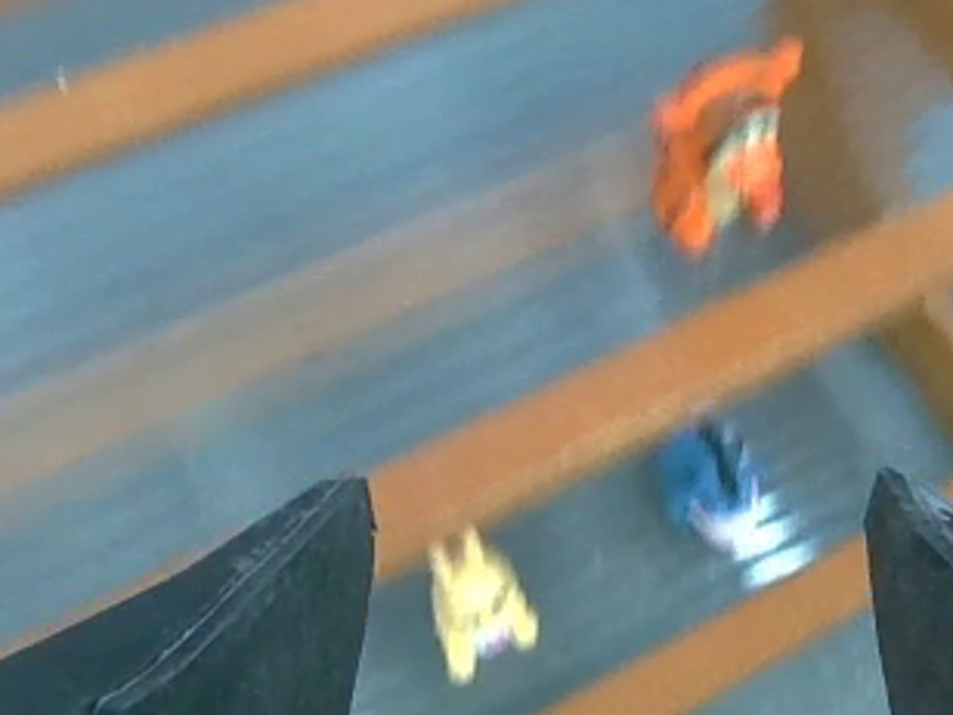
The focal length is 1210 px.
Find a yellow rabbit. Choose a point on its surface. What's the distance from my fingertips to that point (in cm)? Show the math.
Where the fingertips would meet: pixel (614, 508), depth: about 14.9 cm
Yellow rabbit: pixel (484, 614), depth: about 34.2 cm
Forward = object depth - fingertip depth = 34.2 - 14.9 = 19.3 cm
Right of the fingertips: about -3.6 cm
Down from the fingertips: about 5.5 cm
Distance = sqrt(forward^2 + right^2 + down^2) = sqrt(19.3^2 + (-3.6)^2 + 5.5^2) = 20.4 cm
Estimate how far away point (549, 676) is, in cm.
38.7
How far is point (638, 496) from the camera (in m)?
0.416
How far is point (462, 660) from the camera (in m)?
0.367
